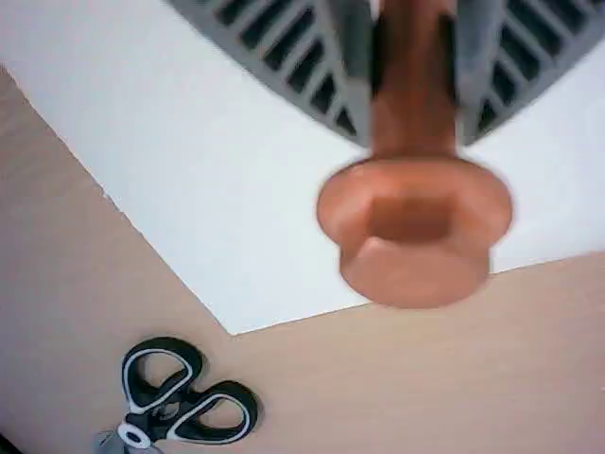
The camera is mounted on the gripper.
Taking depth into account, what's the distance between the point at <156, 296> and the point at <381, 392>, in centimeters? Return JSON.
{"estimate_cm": 17.5}
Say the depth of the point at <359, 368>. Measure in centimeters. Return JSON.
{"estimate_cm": 30.5}
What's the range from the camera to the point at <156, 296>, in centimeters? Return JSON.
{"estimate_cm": 30.0}
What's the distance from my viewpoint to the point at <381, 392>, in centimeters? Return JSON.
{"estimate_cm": 30.9}
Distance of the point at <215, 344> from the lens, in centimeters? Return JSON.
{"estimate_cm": 30.7}
